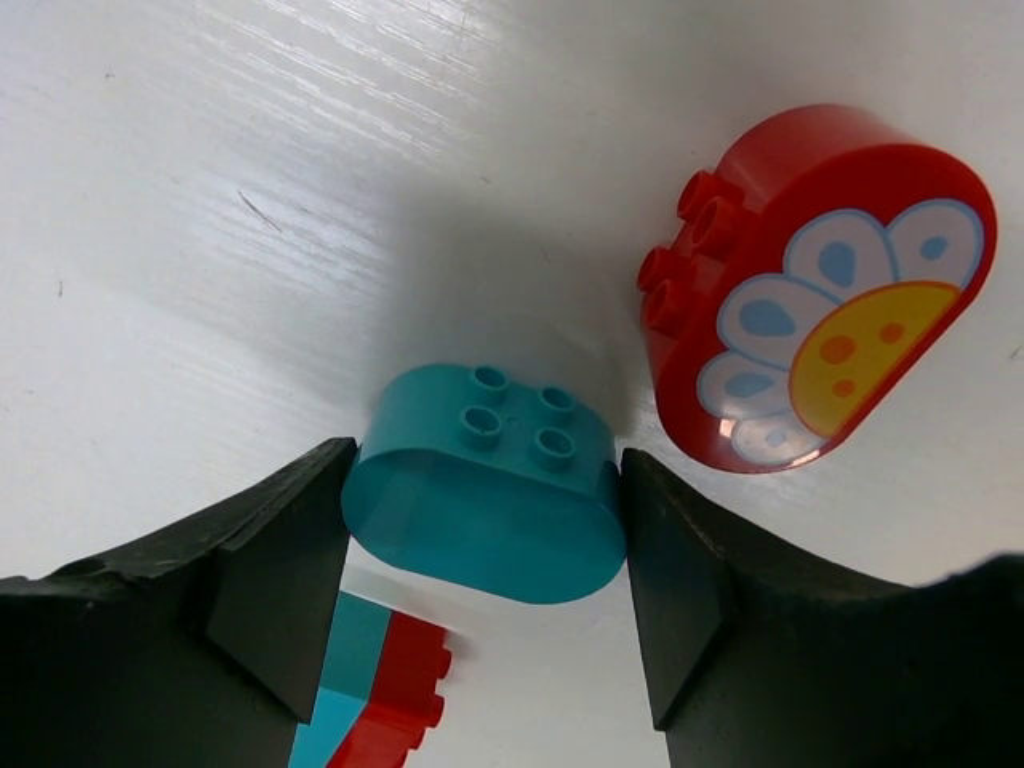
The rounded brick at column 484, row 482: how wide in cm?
5.5
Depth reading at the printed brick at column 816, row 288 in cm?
9.9
